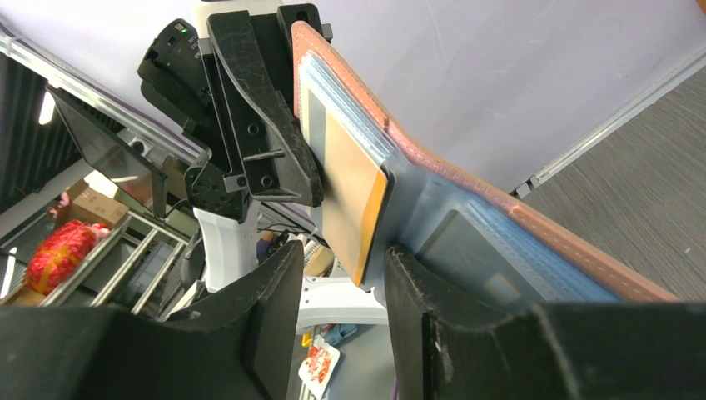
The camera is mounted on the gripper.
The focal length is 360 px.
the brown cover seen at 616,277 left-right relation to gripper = right
